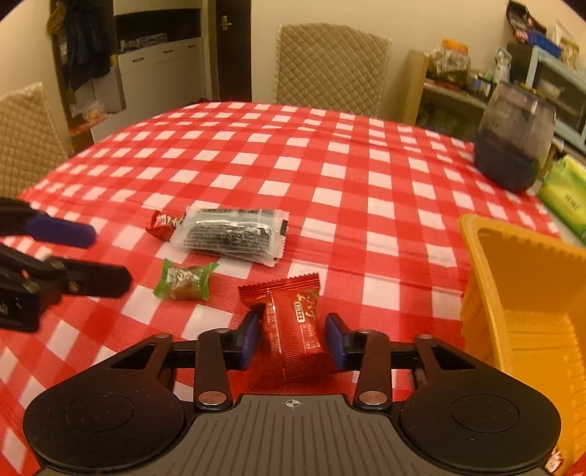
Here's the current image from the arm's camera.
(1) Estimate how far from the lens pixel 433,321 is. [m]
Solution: approx. 0.167 m
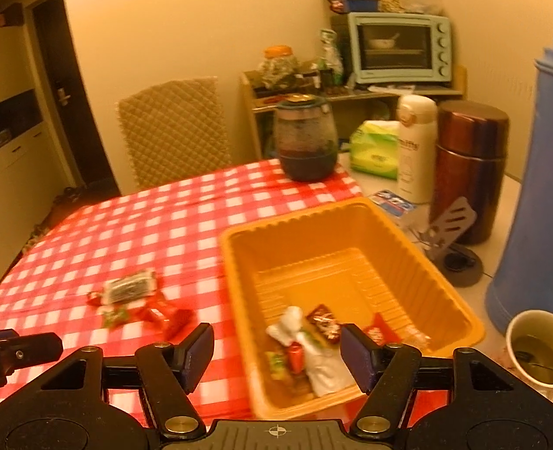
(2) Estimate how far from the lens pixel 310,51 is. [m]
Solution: approx. 1.313 m
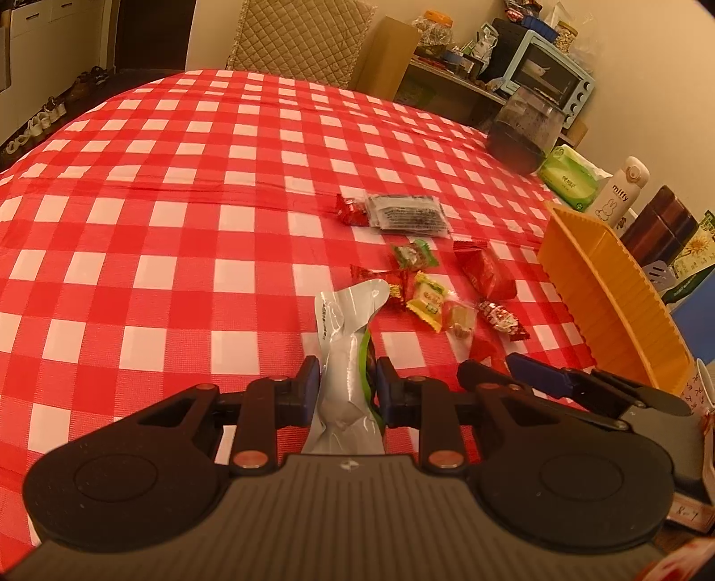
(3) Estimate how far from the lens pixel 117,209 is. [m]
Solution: approx. 0.207 m
